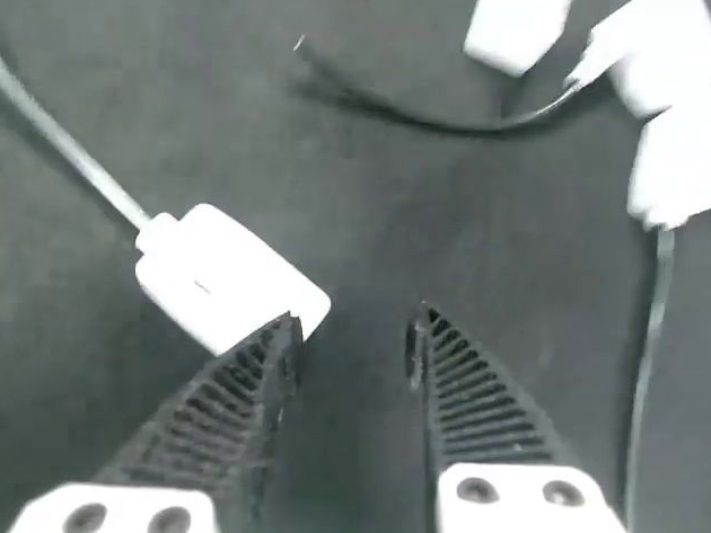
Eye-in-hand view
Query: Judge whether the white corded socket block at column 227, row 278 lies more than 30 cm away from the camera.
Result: no
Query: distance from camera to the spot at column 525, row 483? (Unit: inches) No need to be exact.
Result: The camera is 3 in from the spot at column 525, row 483.
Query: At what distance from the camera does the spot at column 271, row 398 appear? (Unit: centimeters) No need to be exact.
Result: Somewhere near 11 cm.
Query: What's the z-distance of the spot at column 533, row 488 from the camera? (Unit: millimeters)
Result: About 77 mm from the camera.
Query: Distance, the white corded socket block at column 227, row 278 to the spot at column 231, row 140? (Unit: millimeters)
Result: I'd say 54 mm.
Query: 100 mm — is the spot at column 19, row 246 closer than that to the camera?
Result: no
